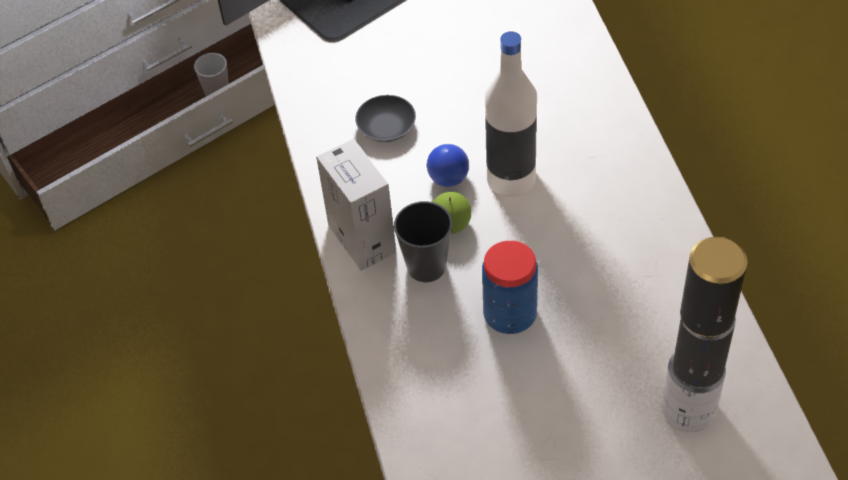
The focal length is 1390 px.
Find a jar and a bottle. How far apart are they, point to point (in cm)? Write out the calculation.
Jar: pixel (510, 287), depth ≈ 188.4 cm
Bottle: pixel (511, 123), depth ≈ 198.9 cm
Offset in the image plane ≈ 23.1 cm
Depth offset = 198.9 - 188.4 = 10.5 cm
Distance = √(offset in the image plane² + depth offset²) = √(23.1² + 10.5²) = 25.4 cm
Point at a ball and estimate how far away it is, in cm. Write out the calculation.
Pixel: (447, 165)
Opposite edges: (432, 180), (462, 150)
Size in pixels = √((462 - 432)² + (180 - 150)²) = 42 px
True size ≈ 6.5 cm
Depth = focal length · true size / size in pixels = 1390 · 6.5 / 42 = 215.1 cm
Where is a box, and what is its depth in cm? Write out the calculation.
Pixel: (357, 203)
Opposite edges: (347, 141), (369, 265)
Size in pixels = √((369 - 347)² + (265 - 141)²) = 126 px
True size ≈ 19.0 cm
Depth = focal length · true size / size in pixels = 1390 · 19.0 / 126 = 209.6 cm
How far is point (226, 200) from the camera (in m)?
3.001
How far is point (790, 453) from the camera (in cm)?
184.2
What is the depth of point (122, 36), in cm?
289.4
